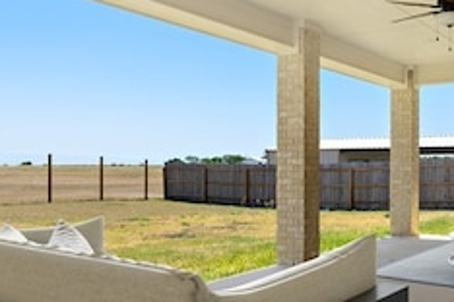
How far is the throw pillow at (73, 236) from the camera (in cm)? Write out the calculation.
Opposite edges: (48, 240), (95, 253)
Physical size ≈ 17.8 cm
Size in pixels = √((95 - 48)² + (253 - 240)²) = 49 px
Focal length ≈ 520 px
Distance from the camera = focal length · physical size / size in pixels = 520 · 17.8 / 49 = 188.9 cm
